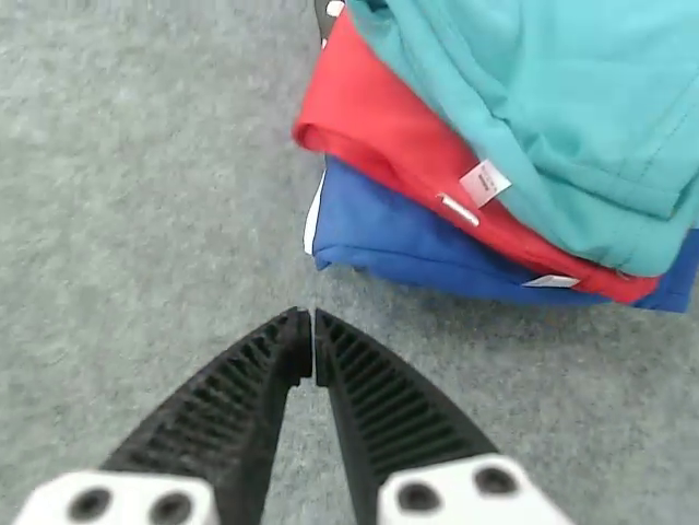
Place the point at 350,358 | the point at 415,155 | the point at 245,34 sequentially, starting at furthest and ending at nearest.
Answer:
the point at 245,34
the point at 415,155
the point at 350,358

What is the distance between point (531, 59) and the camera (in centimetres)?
15.1

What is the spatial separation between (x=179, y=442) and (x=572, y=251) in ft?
0.425

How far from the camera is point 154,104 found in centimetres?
24.6

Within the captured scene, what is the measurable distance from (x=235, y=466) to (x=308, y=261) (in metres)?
0.156

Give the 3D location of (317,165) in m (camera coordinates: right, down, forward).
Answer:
(-0.013, -0.045, 0.246)

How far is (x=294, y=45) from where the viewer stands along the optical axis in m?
0.261

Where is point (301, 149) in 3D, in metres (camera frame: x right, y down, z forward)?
(-0.021, -0.054, 0.247)

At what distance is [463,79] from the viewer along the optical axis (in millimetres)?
151

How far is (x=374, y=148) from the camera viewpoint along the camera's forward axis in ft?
0.555

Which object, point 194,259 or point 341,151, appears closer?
point 341,151

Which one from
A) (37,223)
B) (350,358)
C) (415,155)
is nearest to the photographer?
(350,358)

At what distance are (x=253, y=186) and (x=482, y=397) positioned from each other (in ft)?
0.478

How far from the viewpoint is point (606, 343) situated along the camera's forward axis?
0.239m

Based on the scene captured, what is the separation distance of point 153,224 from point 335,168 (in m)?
0.097

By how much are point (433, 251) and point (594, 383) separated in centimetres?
11.7

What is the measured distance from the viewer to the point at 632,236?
15.7 centimetres

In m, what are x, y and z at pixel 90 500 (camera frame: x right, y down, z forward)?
(-0.037, 0.036, 0.073)

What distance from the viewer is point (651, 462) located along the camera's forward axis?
0.228 m

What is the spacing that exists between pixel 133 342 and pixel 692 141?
8.64 inches

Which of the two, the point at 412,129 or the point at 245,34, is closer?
the point at 412,129

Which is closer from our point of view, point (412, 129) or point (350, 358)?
point (350, 358)

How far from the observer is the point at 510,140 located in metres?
0.150
